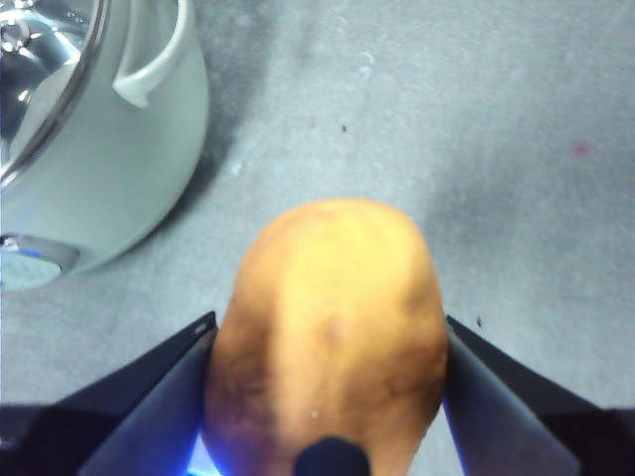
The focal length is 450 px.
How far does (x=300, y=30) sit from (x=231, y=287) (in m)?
0.207

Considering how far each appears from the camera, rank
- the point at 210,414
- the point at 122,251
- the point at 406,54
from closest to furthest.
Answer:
the point at 210,414
the point at 122,251
the point at 406,54

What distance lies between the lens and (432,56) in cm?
32.7

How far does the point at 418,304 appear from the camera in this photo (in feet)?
0.330

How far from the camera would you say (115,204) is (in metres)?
0.267

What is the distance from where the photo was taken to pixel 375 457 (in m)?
0.090

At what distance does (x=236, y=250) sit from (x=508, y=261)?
187 millimetres

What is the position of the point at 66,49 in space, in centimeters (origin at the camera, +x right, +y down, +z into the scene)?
(-19.3, -14.1, 33.6)

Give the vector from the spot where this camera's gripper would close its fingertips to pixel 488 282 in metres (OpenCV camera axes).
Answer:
(0.106, 0.004, 0.156)

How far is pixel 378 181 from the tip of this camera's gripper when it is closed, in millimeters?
198

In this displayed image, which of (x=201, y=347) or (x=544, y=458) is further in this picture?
(x=201, y=347)

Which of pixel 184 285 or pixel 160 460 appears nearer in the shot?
pixel 160 460

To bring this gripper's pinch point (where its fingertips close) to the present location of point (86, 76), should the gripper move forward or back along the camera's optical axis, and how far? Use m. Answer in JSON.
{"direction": "forward", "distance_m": 0.081}

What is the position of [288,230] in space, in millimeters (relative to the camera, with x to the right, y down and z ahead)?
(-9, -1, 106)

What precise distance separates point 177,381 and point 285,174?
0.241 m

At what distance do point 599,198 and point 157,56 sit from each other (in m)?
0.280

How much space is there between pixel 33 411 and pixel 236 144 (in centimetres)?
29.9

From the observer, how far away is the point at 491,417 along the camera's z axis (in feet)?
0.330

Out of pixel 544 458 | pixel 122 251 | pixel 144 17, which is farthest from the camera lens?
pixel 122 251

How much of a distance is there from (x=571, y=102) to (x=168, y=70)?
0.256 m

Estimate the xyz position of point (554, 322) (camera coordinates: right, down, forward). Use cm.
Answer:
(14.1, 5.3, 27.8)

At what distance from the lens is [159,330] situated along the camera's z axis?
1.071 ft

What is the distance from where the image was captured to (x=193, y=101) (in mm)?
295

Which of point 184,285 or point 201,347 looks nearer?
point 201,347

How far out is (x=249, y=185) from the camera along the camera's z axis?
335 millimetres

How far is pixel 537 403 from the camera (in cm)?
8.5

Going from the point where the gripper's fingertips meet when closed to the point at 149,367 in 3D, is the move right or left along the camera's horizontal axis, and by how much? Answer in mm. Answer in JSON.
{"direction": "left", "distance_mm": 37}
